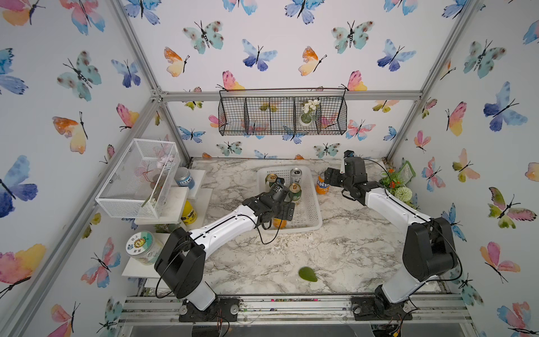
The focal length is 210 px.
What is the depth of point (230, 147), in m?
1.210
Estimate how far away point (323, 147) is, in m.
1.199
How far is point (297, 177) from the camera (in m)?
0.965
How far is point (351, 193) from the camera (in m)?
0.695
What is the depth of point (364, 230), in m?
0.954
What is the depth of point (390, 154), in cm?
122.5
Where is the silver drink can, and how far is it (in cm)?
(296, 173), 97.5 cm
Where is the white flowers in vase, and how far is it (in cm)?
(309, 107), 90.5 cm
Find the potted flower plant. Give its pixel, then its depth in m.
(389, 180), 0.926 m
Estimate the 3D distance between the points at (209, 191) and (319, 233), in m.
0.585
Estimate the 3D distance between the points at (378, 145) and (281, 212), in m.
0.756
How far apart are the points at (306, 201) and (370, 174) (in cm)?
41.9
